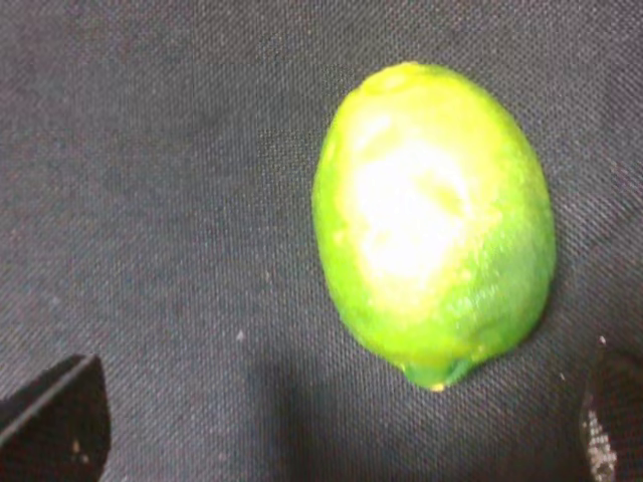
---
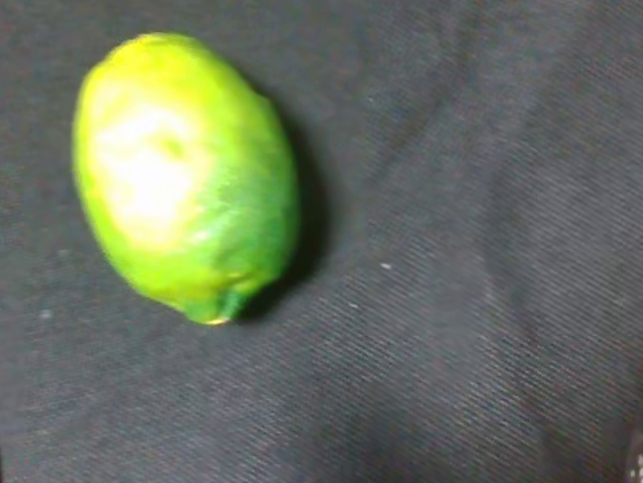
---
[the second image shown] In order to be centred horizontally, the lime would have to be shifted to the right.
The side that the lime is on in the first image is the right.
